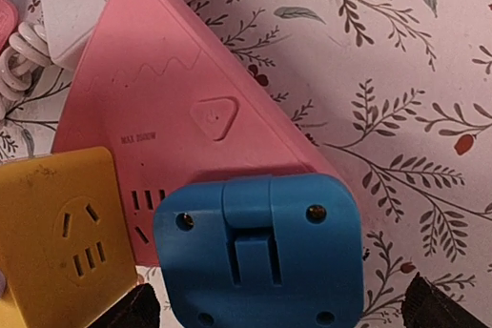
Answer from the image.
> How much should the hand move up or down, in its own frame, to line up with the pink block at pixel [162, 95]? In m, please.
Up 0.053 m.
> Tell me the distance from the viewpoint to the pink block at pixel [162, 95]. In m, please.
0.110 m.
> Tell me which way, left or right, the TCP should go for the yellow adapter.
Left.
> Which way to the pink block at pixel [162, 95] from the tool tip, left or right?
Left.
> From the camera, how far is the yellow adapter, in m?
0.078 m.
